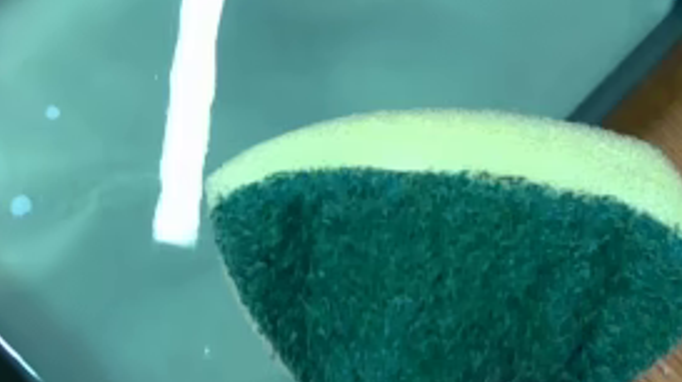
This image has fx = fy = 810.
Which object lies further away from the lens, the spot at pixel (663, 126) or the spot at pixel (513, 365)?
=> the spot at pixel (663, 126)
how far away is the spot at pixel (618, 273) from the camera in this shot
A rough figure will do.
=> approximately 0.08 metres
Between the spot at pixel (450, 213) and the spot at pixel (226, 83), how much farther out is the latter? A rough figure will do.
=> approximately 0.19 metres
Quick one: depth of the spot at pixel (91, 353)? A rough figure will do.
=> approximately 0.26 metres
Estimate the camera's range to the spot at pixel (223, 146). A rough figure will do.
=> approximately 0.27 metres
Roughly how far is the spot at pixel (618, 273) from the spot at pixel (223, 146) in the actual scene? A rough figure will do.
=> approximately 0.20 metres
